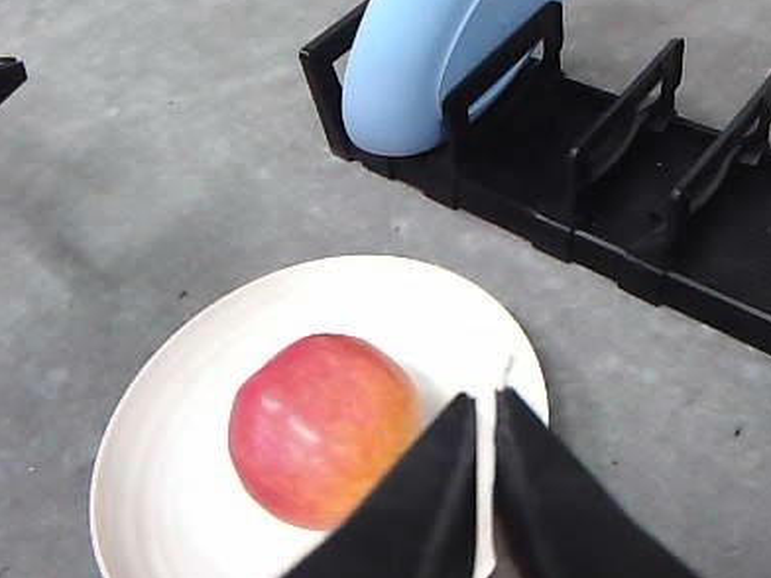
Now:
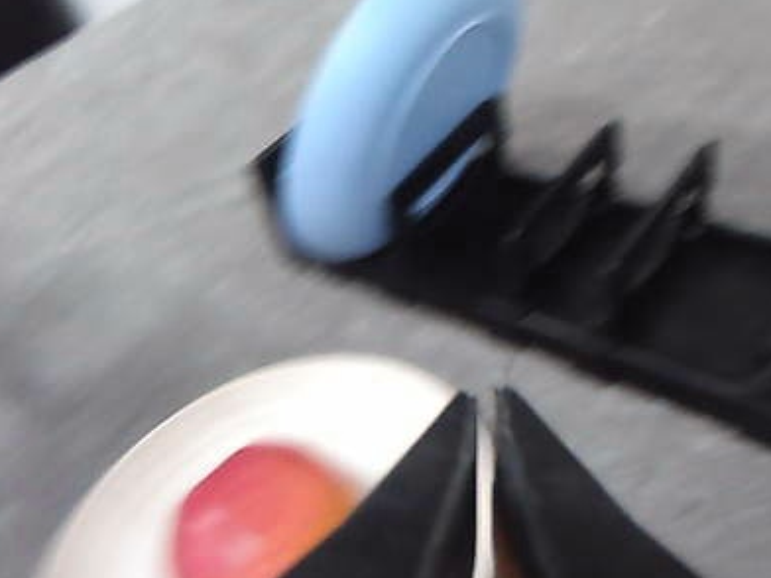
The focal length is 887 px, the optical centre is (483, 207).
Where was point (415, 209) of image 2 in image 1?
[467, 112]
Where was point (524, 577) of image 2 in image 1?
on the gripper
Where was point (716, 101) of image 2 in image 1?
out of view
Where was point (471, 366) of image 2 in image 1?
[518, 274]
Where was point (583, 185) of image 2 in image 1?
[640, 104]
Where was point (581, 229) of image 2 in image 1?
[636, 144]
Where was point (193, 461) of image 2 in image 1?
[242, 344]
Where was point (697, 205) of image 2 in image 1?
[757, 132]
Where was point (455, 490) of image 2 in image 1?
on the gripper
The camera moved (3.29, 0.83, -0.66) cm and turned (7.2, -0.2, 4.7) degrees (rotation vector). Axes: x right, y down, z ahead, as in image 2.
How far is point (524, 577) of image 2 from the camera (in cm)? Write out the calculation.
Same point in image 1: it moves with the camera, so can't triangulate
Depth by eye ≈ 9.8 cm
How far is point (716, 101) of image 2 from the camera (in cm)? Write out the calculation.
Same point in image 1: out of view, so can't triangulate
Depth by eye ≈ 61.5 cm
